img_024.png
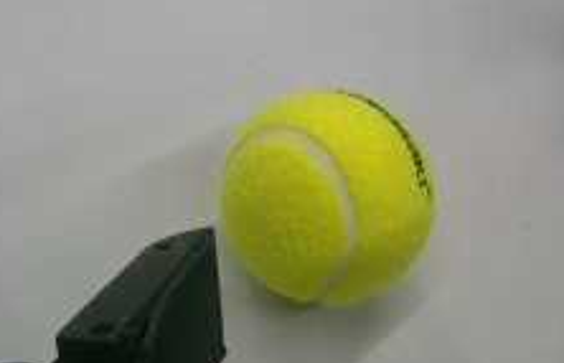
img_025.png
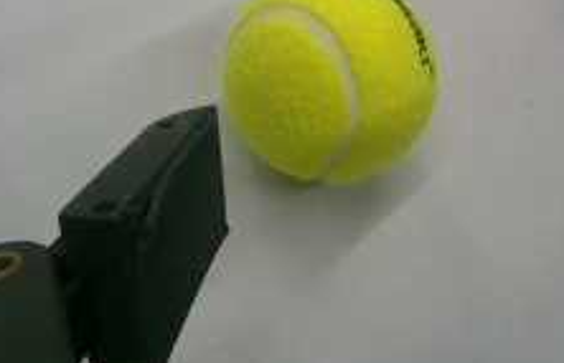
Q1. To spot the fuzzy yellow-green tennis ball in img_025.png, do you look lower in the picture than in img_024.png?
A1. no

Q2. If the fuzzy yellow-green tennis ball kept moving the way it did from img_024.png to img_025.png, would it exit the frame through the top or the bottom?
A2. the top

